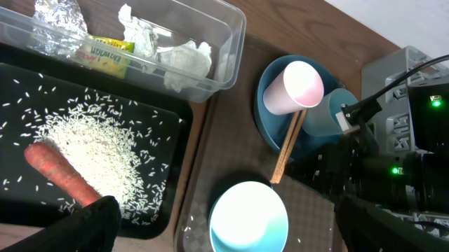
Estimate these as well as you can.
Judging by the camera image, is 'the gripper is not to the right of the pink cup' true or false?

True

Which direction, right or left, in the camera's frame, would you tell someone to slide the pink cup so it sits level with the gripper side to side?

Left

